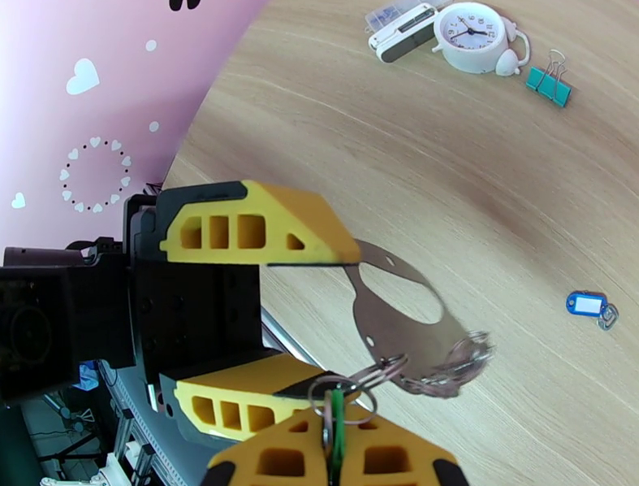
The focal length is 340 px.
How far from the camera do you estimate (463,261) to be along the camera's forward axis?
325mm

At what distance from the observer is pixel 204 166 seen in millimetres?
550

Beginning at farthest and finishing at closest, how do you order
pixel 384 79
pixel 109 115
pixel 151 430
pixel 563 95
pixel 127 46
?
1. pixel 151 430
2. pixel 109 115
3. pixel 127 46
4. pixel 384 79
5. pixel 563 95

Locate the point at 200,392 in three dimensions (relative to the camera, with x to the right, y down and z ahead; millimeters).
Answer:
(-42, 52, 105)

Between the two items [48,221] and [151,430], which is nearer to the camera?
[48,221]

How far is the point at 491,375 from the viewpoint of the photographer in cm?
29.5

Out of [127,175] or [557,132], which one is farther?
[127,175]

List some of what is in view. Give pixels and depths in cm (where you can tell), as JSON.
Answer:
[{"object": "teal binder clip", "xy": [549, 83], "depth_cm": 26.6}, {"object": "white clock", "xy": [471, 26], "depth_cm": 29.9}, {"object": "small metal ring", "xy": [349, 389]}, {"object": "blue key", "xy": [587, 303], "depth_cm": 24.6}, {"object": "keyring", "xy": [373, 375]}, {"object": "table", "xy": [447, 174], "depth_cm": 34.1}]

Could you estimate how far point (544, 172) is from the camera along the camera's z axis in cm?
28.4

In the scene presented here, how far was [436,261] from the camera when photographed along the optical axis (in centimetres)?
34.0

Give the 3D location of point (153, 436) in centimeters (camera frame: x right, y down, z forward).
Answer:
(-38.2, 43.0, 60.1)

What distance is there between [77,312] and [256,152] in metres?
0.413

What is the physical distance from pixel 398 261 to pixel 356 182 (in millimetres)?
106

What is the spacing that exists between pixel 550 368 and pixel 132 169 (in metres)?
0.768

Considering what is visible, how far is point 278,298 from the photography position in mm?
442

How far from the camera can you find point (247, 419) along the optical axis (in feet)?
0.324

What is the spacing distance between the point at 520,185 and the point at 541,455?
29.4 cm

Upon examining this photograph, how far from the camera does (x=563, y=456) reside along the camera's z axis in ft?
0.754
